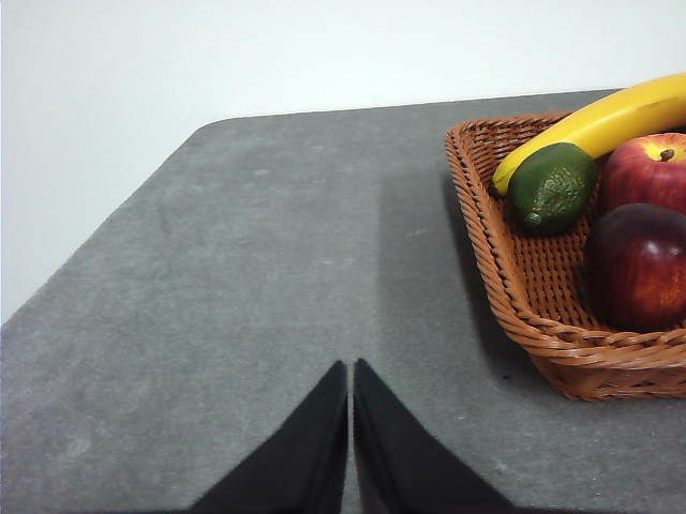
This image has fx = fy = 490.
In this picture, how far from the camera is the green fruit at [551, 184], in cm? Reply in plain English.
As far as I can tell, the green fruit at [551, 184] is 33.1 cm from the camera.

What depth does the camera see the banana at [599, 122] at, in cm? Reply in plain English.
The banana at [599, 122] is at a depth of 38.1 cm.

Between the wicker basket at [526, 306] and the point at [110, 110], which is nearer the lens? Reply in plain English.
Between the point at [110, 110] and the wicker basket at [526, 306], the one closer to the camera is the wicker basket at [526, 306].

